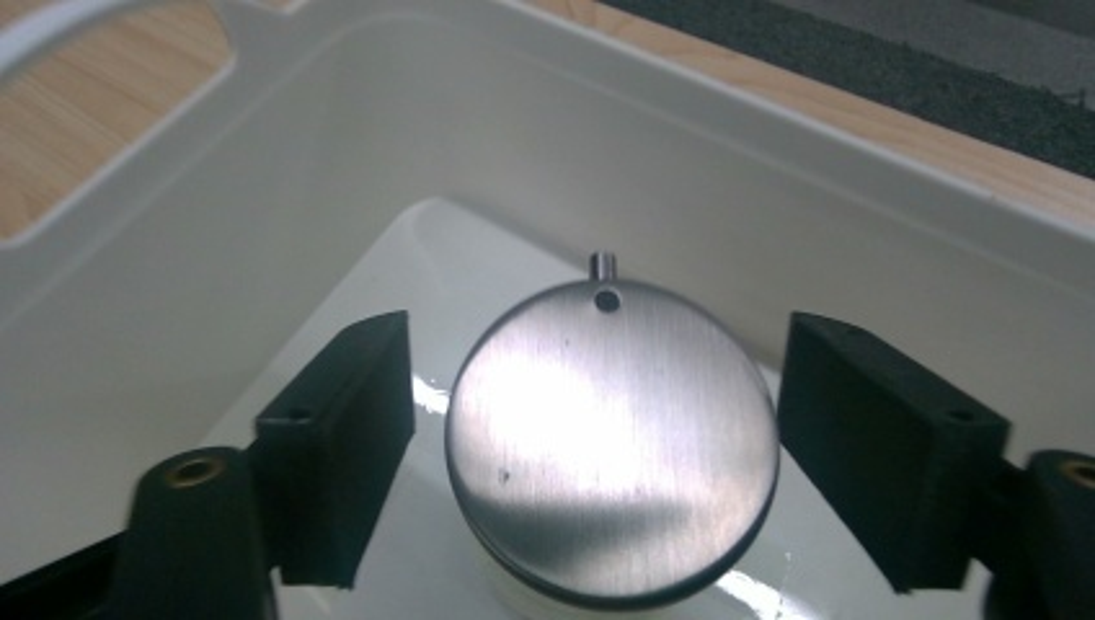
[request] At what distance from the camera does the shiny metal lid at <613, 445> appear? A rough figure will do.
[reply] 8 cm
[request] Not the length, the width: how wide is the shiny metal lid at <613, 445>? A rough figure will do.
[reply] 5 cm
